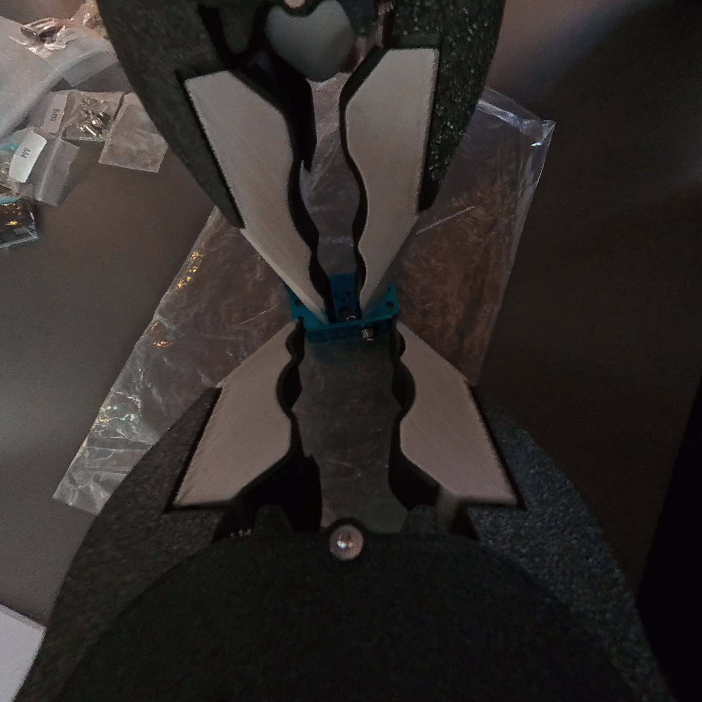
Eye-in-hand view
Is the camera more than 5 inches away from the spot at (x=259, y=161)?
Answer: Nope.
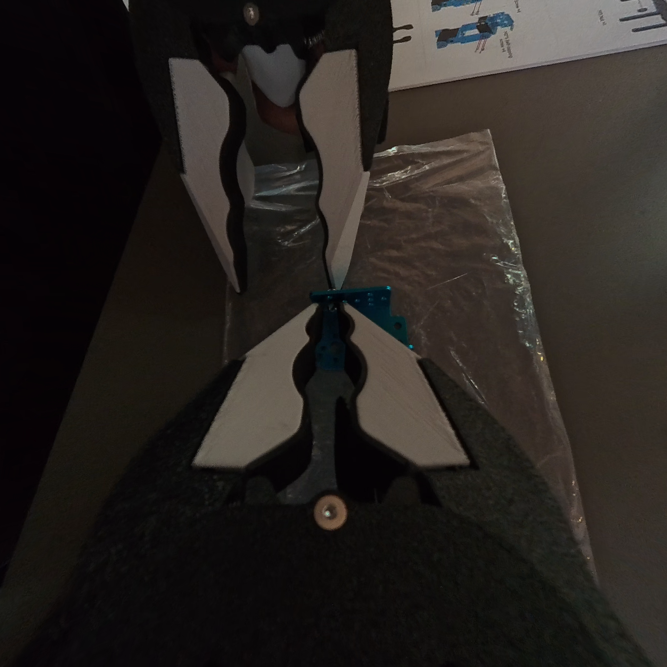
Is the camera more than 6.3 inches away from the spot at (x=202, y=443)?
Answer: Nope.
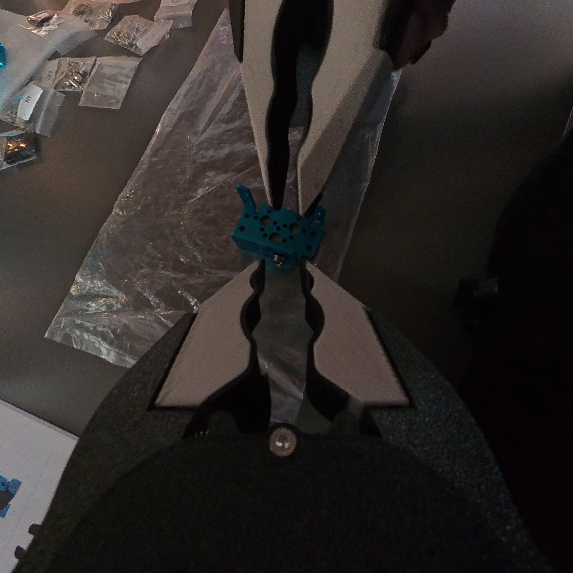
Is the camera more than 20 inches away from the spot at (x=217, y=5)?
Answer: Nope.
